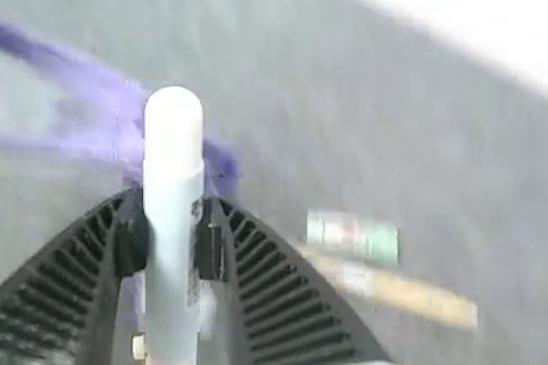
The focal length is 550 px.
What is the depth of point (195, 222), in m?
0.128
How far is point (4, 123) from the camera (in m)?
0.406
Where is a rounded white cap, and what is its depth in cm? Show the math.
Location: (173, 109)
Edges: (144, 130), (201, 130)
Apparent span = 201 − 144 = 57 px
Actual span ≈ 1.3 cm
Depth = focal length × actual span ÷ apparent span = 550 × 1.3 ÷ 57 = 12.5 cm
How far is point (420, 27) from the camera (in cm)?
49.9
